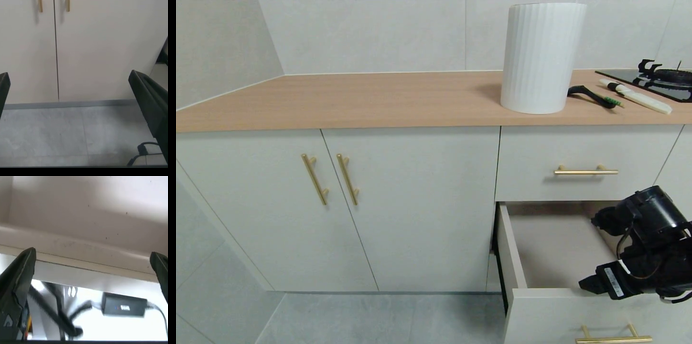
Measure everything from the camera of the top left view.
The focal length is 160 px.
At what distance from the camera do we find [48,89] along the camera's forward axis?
750 millimetres

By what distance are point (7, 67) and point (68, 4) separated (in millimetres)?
349

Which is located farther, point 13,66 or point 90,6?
point 13,66

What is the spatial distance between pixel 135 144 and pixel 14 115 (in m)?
0.655

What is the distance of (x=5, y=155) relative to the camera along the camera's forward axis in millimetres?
702

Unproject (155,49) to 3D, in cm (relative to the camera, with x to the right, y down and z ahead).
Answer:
(27.7, -13.5, 67.8)

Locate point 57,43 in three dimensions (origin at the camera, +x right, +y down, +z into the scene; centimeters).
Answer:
(-9.9, -15.1, 58.4)

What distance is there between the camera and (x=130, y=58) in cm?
69.0

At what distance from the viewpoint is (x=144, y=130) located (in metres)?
0.892

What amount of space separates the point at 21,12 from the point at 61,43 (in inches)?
6.77

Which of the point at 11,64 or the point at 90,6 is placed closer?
the point at 90,6

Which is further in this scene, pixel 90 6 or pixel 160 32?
pixel 160 32

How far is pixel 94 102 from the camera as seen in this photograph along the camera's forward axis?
0.965 meters

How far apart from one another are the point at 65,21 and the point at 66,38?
2.63 inches

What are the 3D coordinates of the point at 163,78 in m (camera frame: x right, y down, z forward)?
(0.359, -0.024, 0.801)

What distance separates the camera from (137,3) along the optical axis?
1.756 ft

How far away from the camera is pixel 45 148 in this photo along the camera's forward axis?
75.5 centimetres

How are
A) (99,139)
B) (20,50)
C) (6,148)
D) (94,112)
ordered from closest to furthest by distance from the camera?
(20,50), (6,148), (99,139), (94,112)

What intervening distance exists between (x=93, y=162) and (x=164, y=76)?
0.509 metres

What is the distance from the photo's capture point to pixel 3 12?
1.562 feet

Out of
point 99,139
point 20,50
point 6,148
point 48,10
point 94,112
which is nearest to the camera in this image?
point 48,10

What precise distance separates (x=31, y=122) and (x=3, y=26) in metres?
0.533

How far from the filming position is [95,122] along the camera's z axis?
0.899 meters
